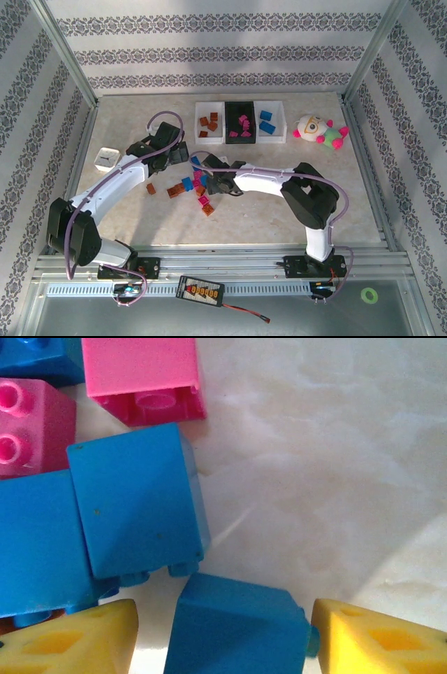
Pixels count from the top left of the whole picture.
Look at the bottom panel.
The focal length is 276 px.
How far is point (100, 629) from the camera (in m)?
0.069
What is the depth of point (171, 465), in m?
0.075
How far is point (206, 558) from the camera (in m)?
0.108
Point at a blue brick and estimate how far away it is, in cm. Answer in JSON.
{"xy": [234, 622], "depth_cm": 7.6}
